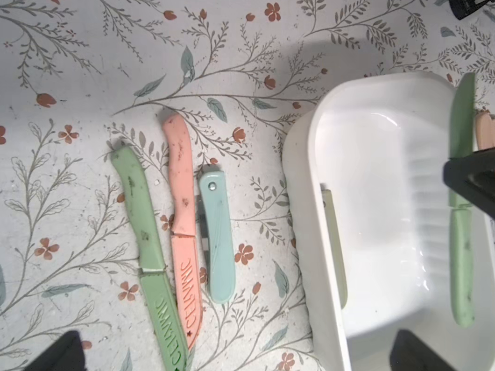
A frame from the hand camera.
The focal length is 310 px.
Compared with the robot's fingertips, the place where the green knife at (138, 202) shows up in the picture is higher.
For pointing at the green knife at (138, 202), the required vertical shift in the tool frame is down.
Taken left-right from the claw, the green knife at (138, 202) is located 7 centimeters left.
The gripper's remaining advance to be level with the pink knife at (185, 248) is 13 centimeters.
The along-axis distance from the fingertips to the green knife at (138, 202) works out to 13 centimeters.
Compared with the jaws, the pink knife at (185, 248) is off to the left.
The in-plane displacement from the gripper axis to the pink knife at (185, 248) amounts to 4 centimeters left and 7 centimeters down.
